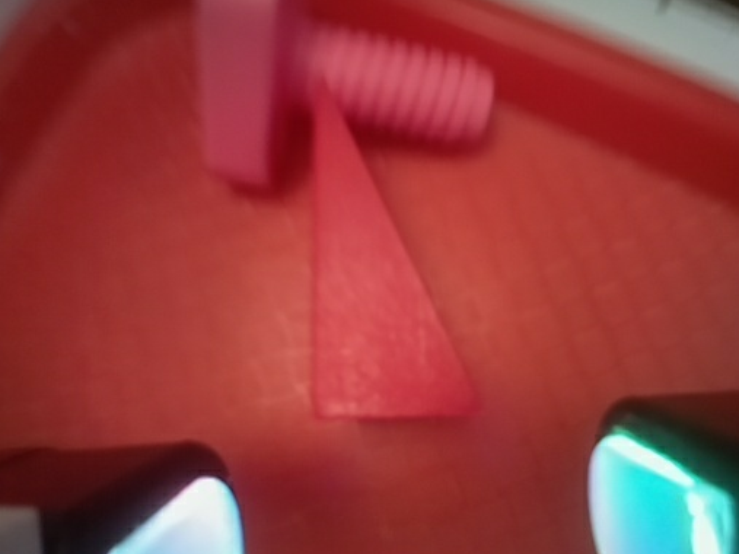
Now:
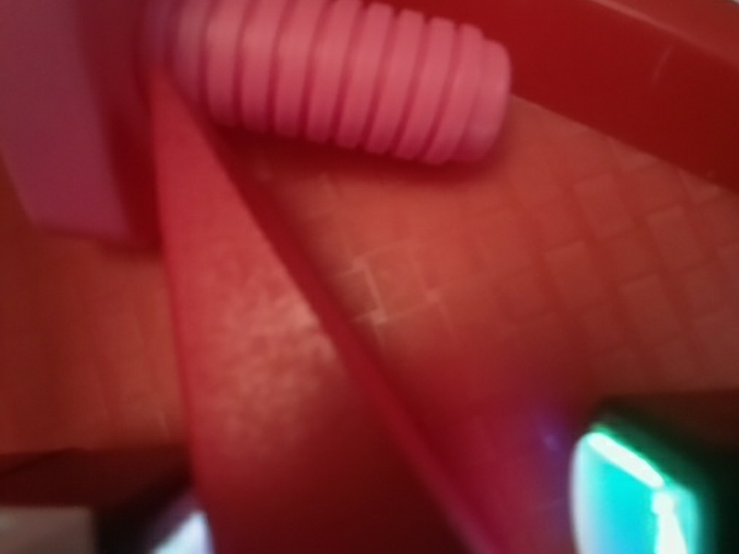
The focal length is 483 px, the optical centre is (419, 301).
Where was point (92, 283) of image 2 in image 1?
[222, 220]
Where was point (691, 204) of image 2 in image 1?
[617, 172]
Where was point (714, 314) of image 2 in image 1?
[632, 242]
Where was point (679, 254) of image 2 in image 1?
[609, 204]
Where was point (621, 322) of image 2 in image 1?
[569, 247]
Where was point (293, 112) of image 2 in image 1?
[365, 109]
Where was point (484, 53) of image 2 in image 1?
[479, 75]
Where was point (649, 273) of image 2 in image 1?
[588, 216]
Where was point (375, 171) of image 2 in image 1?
[409, 150]
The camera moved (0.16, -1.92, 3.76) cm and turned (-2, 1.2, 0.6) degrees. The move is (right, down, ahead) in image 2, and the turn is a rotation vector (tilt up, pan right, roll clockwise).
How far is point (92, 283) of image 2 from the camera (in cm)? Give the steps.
Same point in image 1: (222, 220)
Lens distortion: too large to triangulate
Estimated depth: about 7.1 cm
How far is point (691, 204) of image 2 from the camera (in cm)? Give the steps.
Same point in image 1: (617, 172)
Lens distortion: too large to triangulate
Estimated depth: about 7.1 cm
